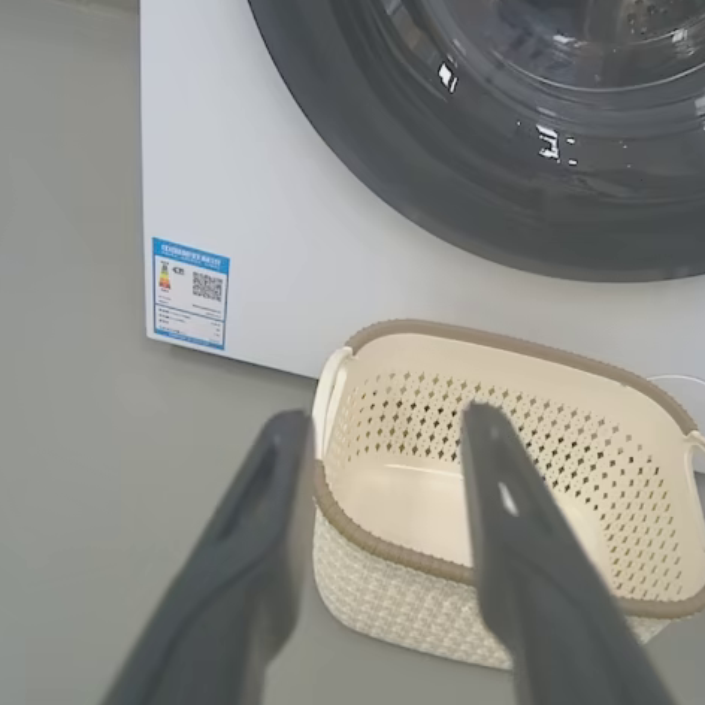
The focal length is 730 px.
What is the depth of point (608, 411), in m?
0.574
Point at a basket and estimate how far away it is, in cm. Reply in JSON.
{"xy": [610, 435], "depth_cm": 58.0}
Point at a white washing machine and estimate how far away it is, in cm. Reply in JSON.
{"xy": [610, 39], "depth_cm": 45.6}
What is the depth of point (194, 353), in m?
0.646
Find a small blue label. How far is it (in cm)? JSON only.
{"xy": [185, 271], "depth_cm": 57.7}
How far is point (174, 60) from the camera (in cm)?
47.6
